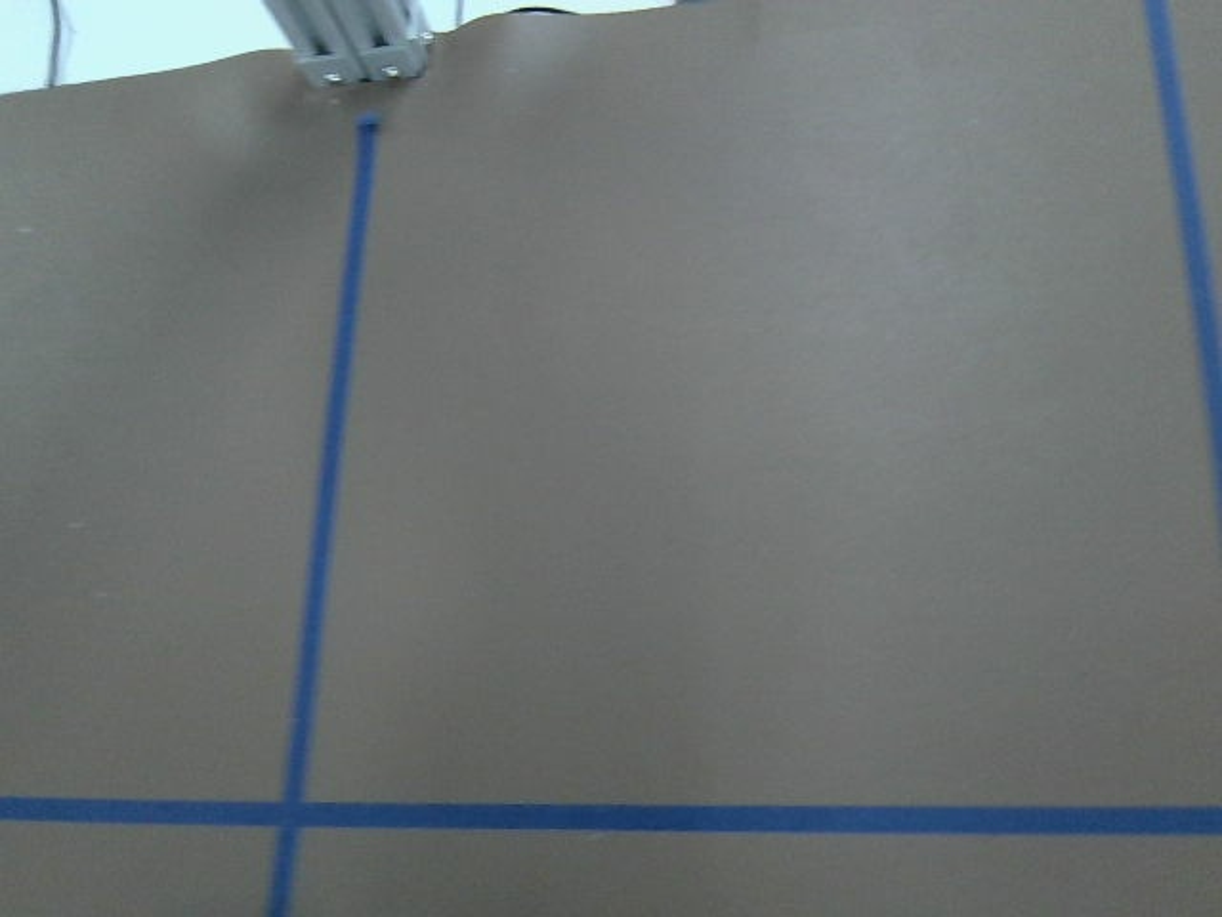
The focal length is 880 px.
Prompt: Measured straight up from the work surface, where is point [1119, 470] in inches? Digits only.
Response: 0.0

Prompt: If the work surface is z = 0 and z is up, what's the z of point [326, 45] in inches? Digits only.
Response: 0.8

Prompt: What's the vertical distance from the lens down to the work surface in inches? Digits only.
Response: 15.3

